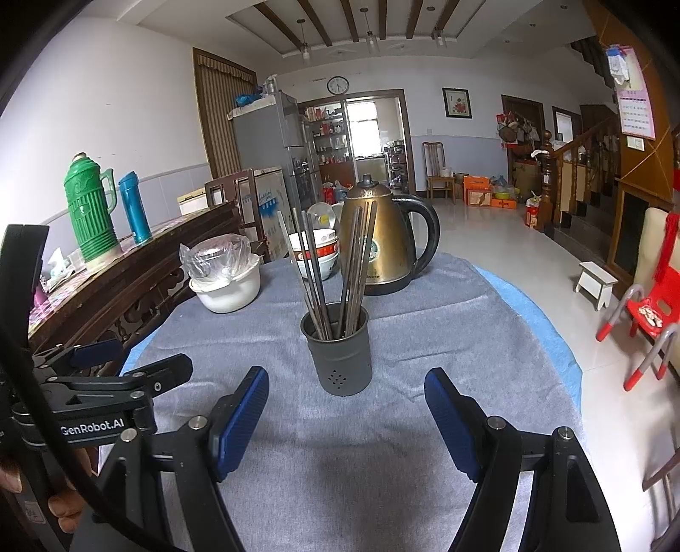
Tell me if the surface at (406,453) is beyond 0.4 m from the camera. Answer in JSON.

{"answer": false}

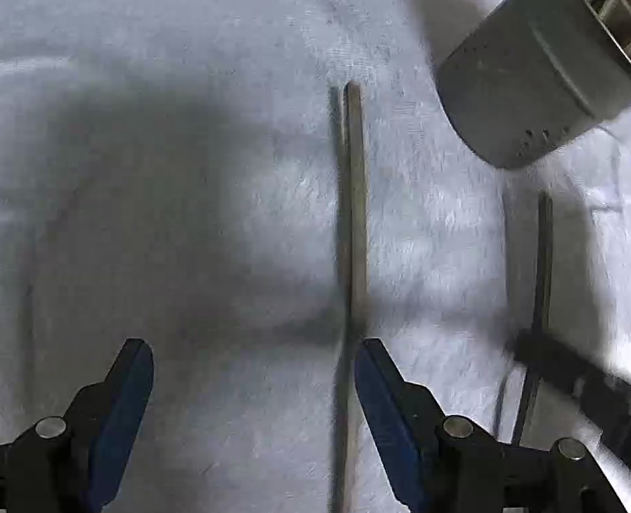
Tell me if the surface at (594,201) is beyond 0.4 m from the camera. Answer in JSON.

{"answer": false}

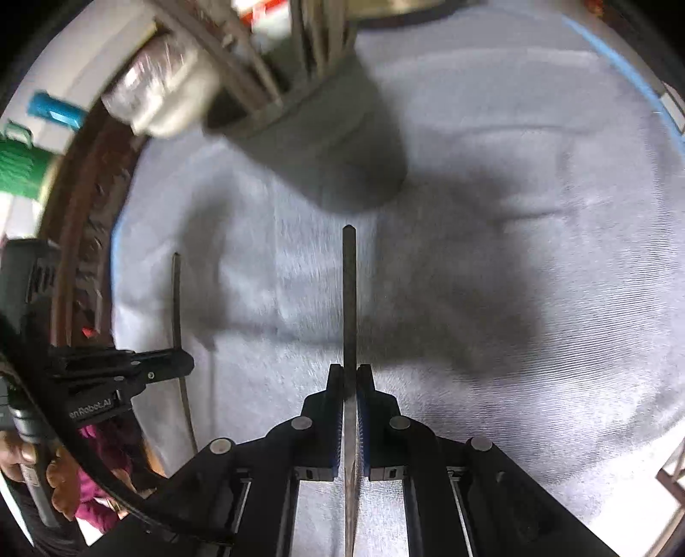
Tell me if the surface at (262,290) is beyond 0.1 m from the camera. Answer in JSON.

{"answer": true}

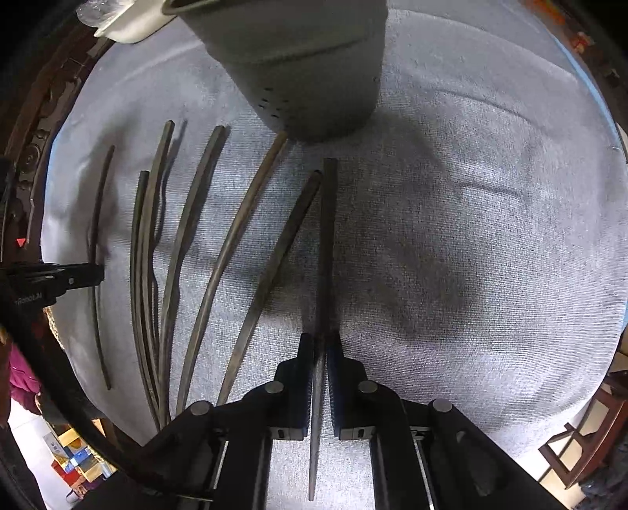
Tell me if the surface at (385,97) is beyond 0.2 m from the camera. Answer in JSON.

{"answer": false}

